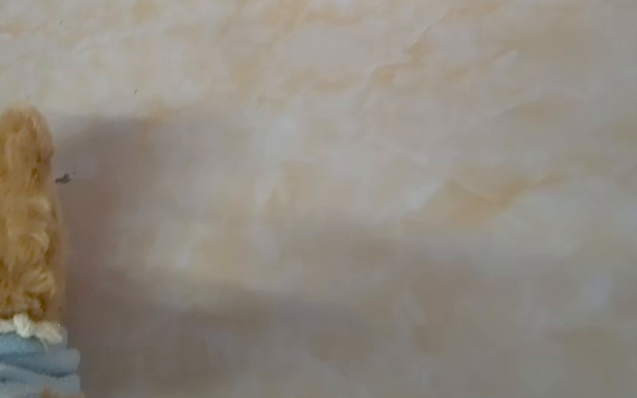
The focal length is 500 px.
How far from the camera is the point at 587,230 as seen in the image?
281 mm

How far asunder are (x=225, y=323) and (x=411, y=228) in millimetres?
107

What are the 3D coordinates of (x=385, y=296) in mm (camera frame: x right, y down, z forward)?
(29, 45, 265)

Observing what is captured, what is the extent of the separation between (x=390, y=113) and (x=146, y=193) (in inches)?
6.02

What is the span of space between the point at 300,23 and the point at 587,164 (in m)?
0.183

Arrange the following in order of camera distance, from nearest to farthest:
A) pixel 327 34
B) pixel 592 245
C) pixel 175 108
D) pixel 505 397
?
1. pixel 505 397
2. pixel 592 245
3. pixel 175 108
4. pixel 327 34

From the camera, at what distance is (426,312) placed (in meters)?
0.262

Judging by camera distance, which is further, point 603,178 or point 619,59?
point 619,59

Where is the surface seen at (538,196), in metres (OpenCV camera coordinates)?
(0.104, -0.002, 0.290)

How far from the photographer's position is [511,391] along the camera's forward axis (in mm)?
245

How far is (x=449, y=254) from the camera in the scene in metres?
0.275

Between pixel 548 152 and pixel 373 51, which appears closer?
pixel 548 152

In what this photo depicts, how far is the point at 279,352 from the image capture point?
0.251m

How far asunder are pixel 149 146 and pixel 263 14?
125mm

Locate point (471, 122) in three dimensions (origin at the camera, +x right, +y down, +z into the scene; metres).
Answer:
(0.079, -0.040, 0.312)

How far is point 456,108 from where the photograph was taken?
317 mm

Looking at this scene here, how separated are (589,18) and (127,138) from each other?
0.284 meters

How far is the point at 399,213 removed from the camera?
28.6cm

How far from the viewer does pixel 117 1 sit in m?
0.379

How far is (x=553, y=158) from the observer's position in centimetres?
30.0

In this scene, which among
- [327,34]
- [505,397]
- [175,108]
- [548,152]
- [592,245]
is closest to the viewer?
[505,397]

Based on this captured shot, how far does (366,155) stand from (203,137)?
0.099 meters

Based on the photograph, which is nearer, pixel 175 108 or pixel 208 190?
pixel 208 190
